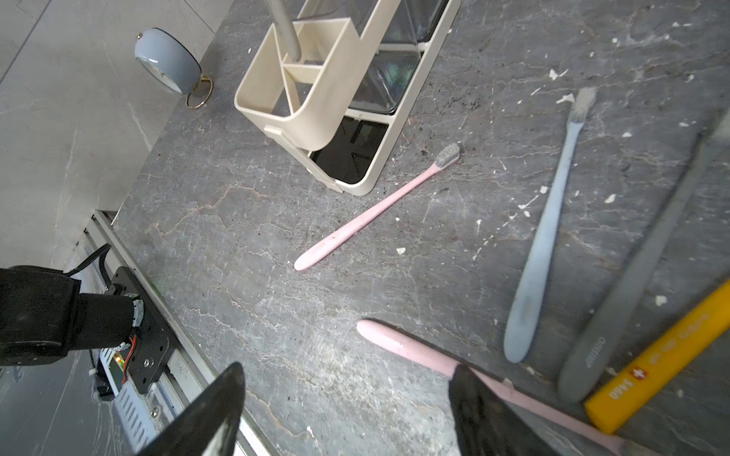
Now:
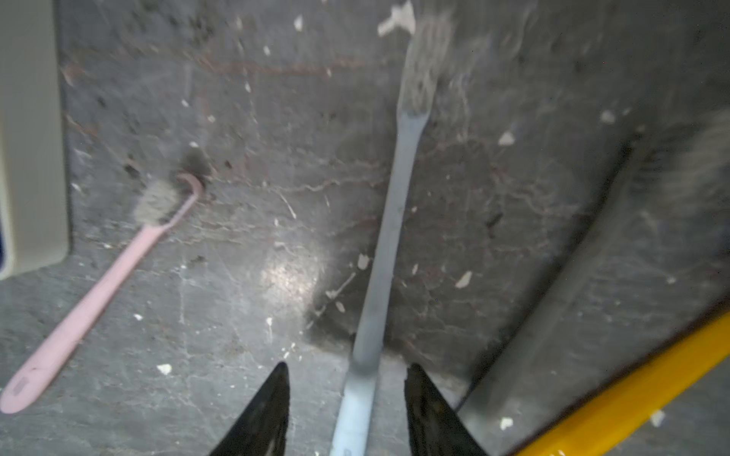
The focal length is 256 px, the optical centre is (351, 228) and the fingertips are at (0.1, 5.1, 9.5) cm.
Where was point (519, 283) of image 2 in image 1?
[649, 200]
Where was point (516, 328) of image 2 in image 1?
[653, 226]
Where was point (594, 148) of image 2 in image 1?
[680, 136]
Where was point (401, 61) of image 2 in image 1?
[568, 109]
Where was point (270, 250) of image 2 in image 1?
[487, 184]
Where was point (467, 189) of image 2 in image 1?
[606, 155]
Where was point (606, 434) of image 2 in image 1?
out of view
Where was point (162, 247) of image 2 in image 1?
[426, 184]
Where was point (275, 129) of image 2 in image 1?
[502, 135]
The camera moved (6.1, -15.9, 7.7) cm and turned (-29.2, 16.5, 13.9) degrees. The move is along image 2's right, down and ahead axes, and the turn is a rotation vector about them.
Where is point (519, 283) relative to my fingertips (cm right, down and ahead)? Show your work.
In image 1: (649, 200)
Lens distortion: small
Without the rotation = (649, 200) rotated by (29.2, -16.5, -13.9) degrees = (536, 7)
Disparity in y = 7 - 283 = -276 px
Pixels from centre = 7 - 228 = -221 px
Depth = (focal length · move down - pixels from centre · move ahead) / disparity = (256 · (-15.9) - (-221) · 7.7) / (-276) = (-4070.4 - (-1701.7)) / (-276) = -2368.7 / (-276) = 8.6 cm
Right of the camera ≈ 5.6 cm
Down from the camera ≈ 1.7 cm
Offset = (right, down, depth) - fingertips = (5.6, 1.7, 8.6) - (0.1, 5.1, 9.5) = (5.5, -3.4, -0.9) cm
Would the fingertips close on that exact spot? no
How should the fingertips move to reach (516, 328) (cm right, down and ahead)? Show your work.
In image 1: (653, 226)
Lens distortion: small
Without the rotation = (653, 226) rotated by (29.2, -16.5, -13.9) degrees = (534, 38)
Disparity in y = 38 - 328 = -290 px
Pixels from centre = 38 - 228 = -190 px
Depth = (focal length · move down - pixels from centre · move ahead) / disparity = (256 · (-15.9) - (-190) · 7.7) / (-290) = (-4070.4 - (-1463)) / (-290) = -2607.4 / (-290) = 9.0 cm
Right of the camera ≈ 5.8 cm
Down from the camera ≈ 3.3 cm
Offset = (right, down, depth) - fingertips = (5.8, 3.3, 9.0) - (0.1, 5.1, 9.5) = (5.7, -1.8, -0.5) cm
Would the fingertips close on that exact spot? no
